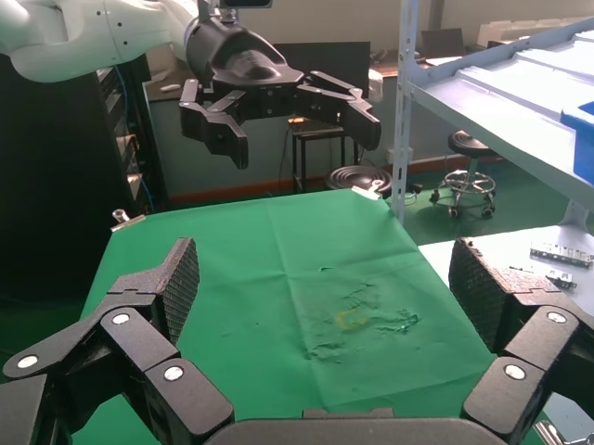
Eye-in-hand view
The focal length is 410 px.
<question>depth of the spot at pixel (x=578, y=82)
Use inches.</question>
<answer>23.0 inches</answer>
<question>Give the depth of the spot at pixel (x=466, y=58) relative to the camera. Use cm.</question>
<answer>72.4 centimeters</answer>
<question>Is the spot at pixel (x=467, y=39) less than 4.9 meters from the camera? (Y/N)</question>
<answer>Y</answer>
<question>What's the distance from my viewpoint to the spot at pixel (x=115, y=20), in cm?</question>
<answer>52.2 centimeters</answer>
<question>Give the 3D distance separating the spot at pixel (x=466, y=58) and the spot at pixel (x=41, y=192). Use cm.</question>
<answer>168.6 centimeters</answer>
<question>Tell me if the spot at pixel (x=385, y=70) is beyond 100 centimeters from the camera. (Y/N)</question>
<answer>Y</answer>
